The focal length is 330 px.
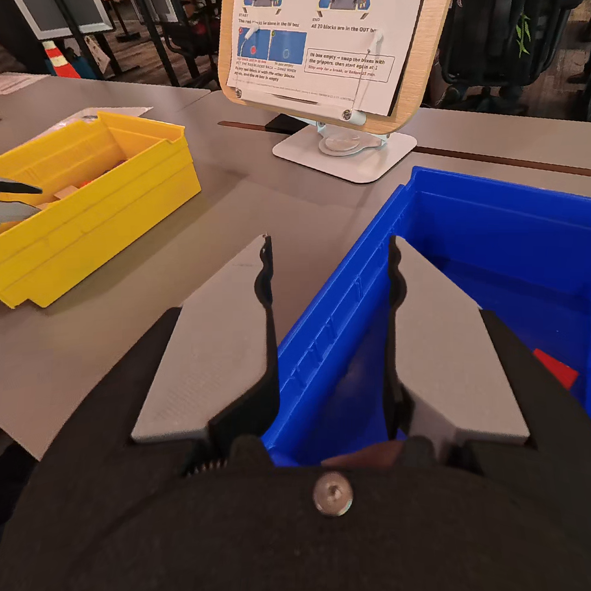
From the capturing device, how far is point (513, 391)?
0.220 feet

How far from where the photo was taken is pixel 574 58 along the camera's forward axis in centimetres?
230.9

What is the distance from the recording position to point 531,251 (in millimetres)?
295

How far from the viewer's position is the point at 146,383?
0.077 m

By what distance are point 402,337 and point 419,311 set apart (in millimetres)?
12

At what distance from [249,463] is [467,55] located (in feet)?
6.531

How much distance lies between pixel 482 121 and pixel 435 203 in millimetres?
366

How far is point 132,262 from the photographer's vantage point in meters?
0.461

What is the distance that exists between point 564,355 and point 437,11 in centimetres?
36.1

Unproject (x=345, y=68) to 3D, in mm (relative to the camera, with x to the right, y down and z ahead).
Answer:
(64, -280, 374)

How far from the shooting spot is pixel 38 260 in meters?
0.400

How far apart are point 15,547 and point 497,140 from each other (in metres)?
0.649

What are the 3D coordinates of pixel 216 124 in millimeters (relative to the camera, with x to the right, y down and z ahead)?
(-167, -381, 714)

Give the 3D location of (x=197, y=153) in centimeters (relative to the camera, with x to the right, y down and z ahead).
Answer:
(-18.2, -28.0, 63.7)

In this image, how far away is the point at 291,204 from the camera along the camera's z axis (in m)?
0.482

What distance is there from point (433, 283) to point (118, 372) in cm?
8.7

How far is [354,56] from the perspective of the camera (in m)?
0.363

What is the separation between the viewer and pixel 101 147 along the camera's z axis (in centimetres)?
58.3
